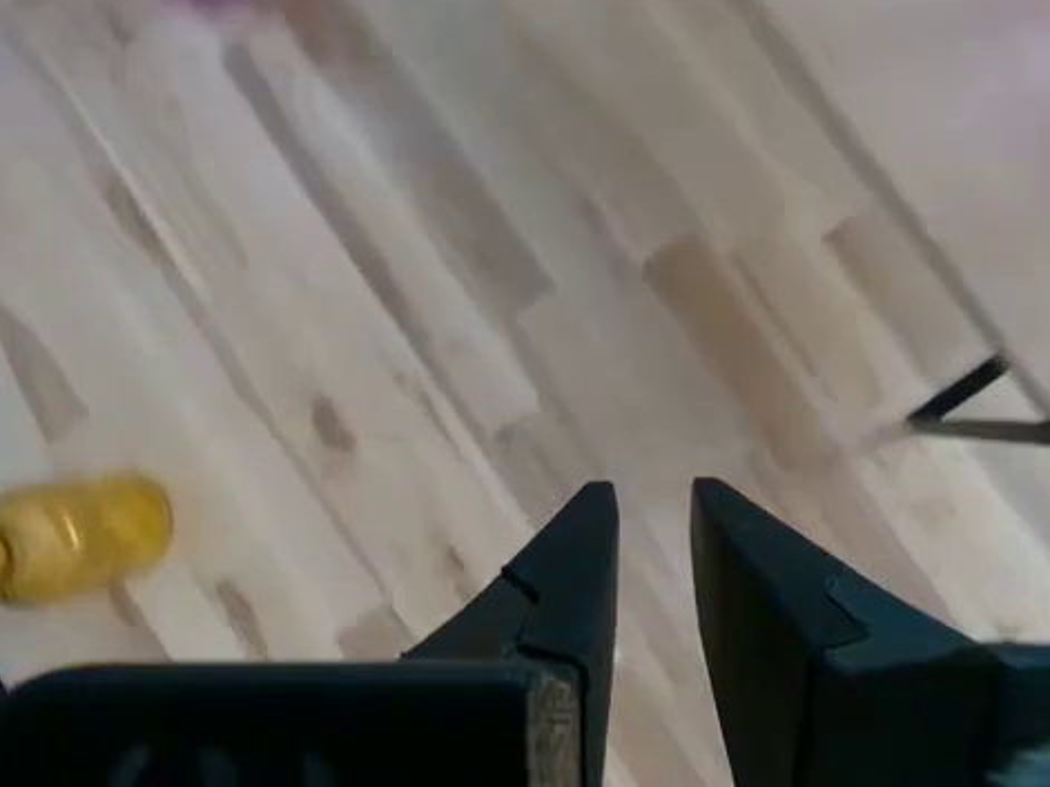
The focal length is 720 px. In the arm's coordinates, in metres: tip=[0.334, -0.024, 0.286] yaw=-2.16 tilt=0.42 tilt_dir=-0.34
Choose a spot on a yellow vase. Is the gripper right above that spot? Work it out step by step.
Yellow vase: at (63, 538)
Spot straight below the gripper: (661, 446)
Error right in the image ≈ -0.286 m
Error up in the image ≈ -0.044 m
Image right, in the arm's axes = (cos(yaw), sin(yaw)) = (cos(-2.16), sin(-2.16)) = (-0.556, -0.831)
Image up, in the arm's axes = (-sin(yaw), cos(yaw)) = (0.831, -0.556)
Move = error right × image right + error up × image up = -0.286 × (-0.556, -0.831) + (-0.044) × (0.831, -0.556) = (0.122, 0.262) m
New position = tip + move = (0.334, -0.024) + (0.122, 0.262) = (0.456, 0.238) m
Length of the move = √(0.122² + 0.262²) = 0.289 m
Lined up (within 0.02 m)? 0.289 ≥ 0.02, so no
